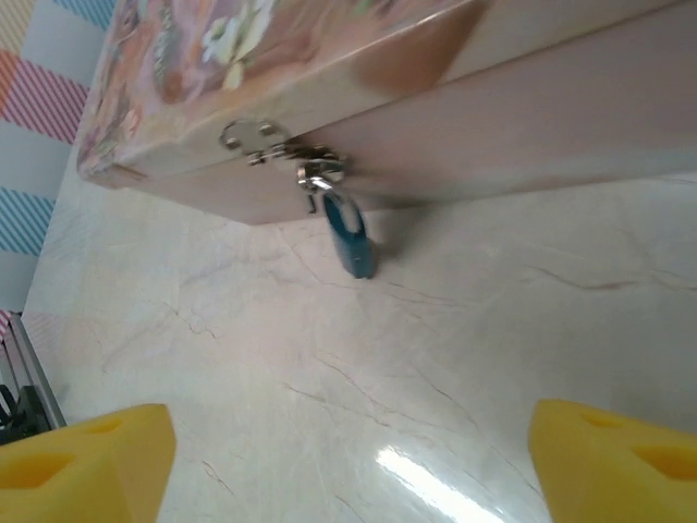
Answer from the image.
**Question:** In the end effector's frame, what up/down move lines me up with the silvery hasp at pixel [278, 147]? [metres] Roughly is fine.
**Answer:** 0.05 metres up

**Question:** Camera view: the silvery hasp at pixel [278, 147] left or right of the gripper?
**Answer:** Left

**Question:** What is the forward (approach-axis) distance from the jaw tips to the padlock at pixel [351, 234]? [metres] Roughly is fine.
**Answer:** ~0.07 metres

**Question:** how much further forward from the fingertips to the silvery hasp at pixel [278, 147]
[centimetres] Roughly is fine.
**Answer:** ~5 centimetres

